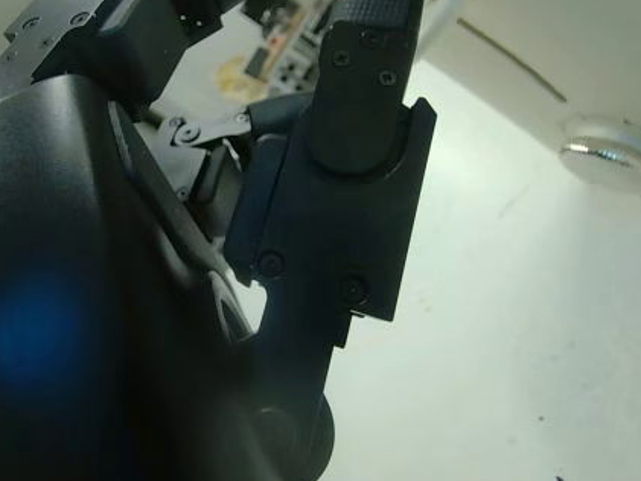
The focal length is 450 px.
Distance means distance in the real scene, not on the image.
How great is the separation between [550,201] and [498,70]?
0.109 meters

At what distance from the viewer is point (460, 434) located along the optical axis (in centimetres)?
22.9

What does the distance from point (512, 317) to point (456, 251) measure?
6.8cm

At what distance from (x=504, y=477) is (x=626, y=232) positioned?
0.111 meters

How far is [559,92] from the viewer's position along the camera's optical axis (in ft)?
0.521

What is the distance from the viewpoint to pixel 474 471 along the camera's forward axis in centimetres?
21.3

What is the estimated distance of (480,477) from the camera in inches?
8.27

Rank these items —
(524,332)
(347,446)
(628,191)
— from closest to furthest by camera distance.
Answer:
(628,191) → (524,332) → (347,446)

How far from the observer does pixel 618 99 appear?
0.489 feet

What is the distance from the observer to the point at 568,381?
198mm

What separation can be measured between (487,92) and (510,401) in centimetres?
13.0

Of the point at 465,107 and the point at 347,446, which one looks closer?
the point at 347,446

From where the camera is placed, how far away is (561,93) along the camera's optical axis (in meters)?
0.159

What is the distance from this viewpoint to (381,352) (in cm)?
31.4

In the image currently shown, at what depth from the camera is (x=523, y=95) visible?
17.2 centimetres

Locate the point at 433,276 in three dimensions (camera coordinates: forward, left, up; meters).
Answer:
(0.304, -0.070, -0.022)

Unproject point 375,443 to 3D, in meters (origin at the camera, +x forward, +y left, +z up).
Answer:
(0.275, -0.029, -0.114)

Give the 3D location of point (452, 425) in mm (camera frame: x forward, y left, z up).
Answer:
(235, -61, -86)

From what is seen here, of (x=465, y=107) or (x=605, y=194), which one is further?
(x=465, y=107)

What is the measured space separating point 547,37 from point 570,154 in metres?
0.050

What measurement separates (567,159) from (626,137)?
0.020m

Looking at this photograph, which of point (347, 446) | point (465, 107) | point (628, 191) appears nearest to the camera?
point (628, 191)
